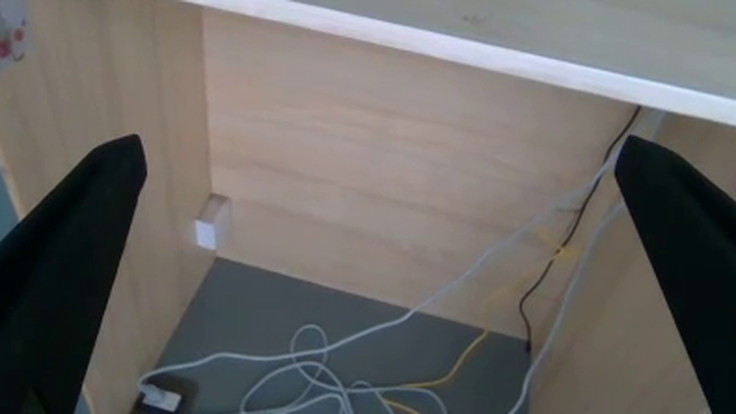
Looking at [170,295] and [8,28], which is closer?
[8,28]

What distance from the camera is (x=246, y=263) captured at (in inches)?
54.20

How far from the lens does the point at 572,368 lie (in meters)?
1.049

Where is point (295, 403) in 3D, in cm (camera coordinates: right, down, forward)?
(-14.1, 38.3, 120.5)

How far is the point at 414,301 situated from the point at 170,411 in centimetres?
54.3

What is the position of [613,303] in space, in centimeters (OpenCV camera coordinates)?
(36.8, 14.4, 93.9)

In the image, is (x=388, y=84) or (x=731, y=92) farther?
(x=388, y=84)

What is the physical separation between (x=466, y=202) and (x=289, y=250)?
408mm

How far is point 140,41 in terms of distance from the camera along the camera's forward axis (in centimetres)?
78.5

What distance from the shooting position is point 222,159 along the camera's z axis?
115.7 centimetres

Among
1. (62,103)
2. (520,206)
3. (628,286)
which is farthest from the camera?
(520,206)

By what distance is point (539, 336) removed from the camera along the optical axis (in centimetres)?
127.6

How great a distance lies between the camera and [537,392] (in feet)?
3.919

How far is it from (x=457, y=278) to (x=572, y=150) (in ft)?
1.267

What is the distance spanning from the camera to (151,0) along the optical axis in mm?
785

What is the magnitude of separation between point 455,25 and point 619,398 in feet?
2.180

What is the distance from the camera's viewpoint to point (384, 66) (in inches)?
37.88

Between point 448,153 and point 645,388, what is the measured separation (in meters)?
0.463

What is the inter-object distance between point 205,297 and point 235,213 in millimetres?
207

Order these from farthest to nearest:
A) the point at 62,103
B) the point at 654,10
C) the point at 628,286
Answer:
the point at 628,286
the point at 62,103
the point at 654,10

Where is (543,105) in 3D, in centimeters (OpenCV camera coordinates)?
(27.1, -15.6, 95.4)

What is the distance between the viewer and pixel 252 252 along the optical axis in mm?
1343

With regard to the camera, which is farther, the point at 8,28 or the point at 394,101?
the point at 394,101
